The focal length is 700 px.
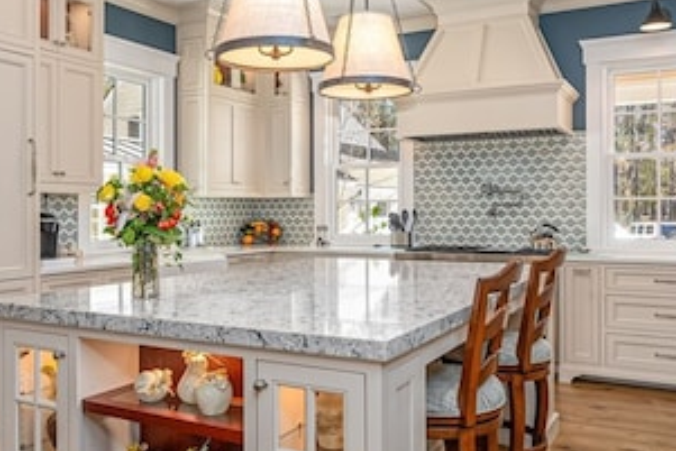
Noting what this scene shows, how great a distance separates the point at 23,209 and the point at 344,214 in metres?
3.10

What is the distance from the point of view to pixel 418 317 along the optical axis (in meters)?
1.97

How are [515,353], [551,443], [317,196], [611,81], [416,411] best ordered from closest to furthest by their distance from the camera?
1. [416,411]
2. [515,353]
3. [551,443]
4. [611,81]
5. [317,196]

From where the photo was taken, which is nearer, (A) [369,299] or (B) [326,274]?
(A) [369,299]

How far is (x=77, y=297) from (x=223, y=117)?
3510 millimetres

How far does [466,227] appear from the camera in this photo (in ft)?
18.6

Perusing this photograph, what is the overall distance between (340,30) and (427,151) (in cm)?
281

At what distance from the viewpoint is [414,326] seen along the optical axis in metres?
1.81

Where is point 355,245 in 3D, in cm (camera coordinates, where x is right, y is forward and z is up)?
(15, 610, -17)

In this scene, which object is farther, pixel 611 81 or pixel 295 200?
pixel 295 200

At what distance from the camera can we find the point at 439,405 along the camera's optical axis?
2.22 metres

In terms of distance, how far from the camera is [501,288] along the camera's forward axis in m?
2.18

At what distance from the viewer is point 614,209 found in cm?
524

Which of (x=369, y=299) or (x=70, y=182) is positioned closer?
(x=369, y=299)

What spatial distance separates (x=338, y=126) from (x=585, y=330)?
8.85ft

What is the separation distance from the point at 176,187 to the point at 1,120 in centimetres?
168

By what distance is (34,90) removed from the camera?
3.68 metres

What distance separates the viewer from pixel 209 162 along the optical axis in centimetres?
556

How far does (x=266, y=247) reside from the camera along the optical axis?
6070 mm

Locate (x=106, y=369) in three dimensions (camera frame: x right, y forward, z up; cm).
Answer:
(-75, 225, -46)

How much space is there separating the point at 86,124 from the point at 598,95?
12.0 feet

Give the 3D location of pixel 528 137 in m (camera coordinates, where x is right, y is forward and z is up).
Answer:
(1.48, 5.43, 0.69)

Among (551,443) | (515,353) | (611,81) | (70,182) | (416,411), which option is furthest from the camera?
(611,81)
